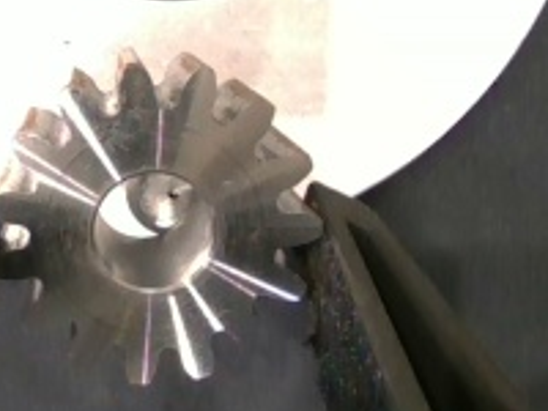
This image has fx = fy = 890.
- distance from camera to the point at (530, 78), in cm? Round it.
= 18
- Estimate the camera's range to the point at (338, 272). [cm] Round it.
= 11
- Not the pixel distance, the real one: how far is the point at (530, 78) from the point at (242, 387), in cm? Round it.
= 8
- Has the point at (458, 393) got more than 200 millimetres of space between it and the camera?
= no
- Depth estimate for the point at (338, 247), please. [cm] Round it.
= 11
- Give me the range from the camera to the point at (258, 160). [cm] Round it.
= 12
